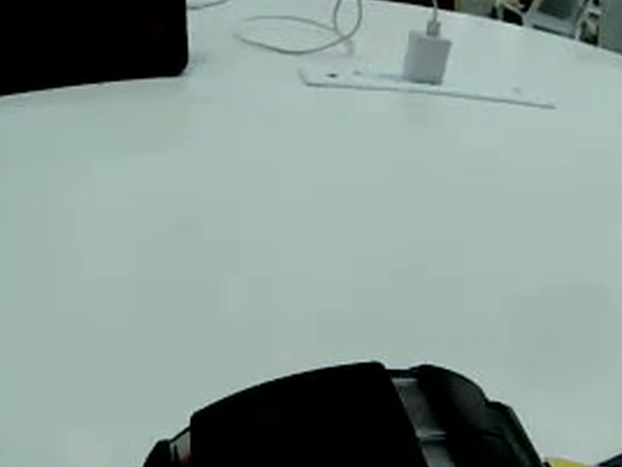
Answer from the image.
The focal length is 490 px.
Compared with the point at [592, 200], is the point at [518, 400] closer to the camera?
Yes.

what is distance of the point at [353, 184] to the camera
30.5cm.

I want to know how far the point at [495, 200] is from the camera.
31.1cm.

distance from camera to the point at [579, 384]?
18.7cm.

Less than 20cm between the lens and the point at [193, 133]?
No.

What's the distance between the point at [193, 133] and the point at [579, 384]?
28.7cm.

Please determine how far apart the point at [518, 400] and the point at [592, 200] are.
22.3cm.

